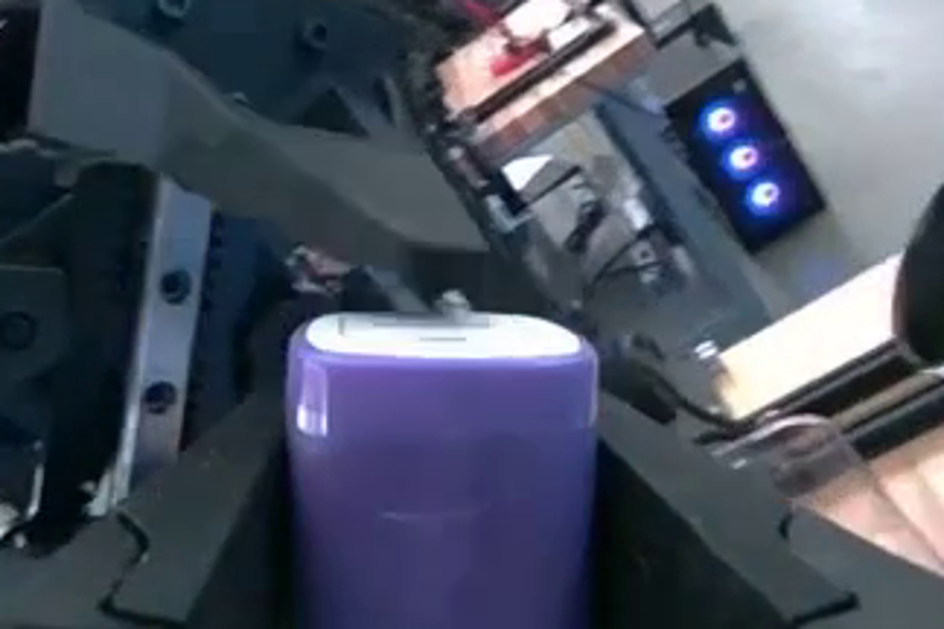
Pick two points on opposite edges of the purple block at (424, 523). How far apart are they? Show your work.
Actual size ~ 2.8 cm
Edge pixels: (294, 522), (594, 525)
Size in pixels = sqrt((594 - 294)**2 + (525 - 522)**2) = 300 px
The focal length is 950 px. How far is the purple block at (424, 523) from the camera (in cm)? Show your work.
Distance from the camera = focal length * actual size / size in pixels = 950 * 2.8 / 300 = 8.9 cm
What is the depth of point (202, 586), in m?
0.064
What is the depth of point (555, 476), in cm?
8.5
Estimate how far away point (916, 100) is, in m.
2.647
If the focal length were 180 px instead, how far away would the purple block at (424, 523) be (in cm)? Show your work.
Distance from the camera = focal length * actual size / size in pixels = 180 * 2.8 / 300 = 1.7 cm
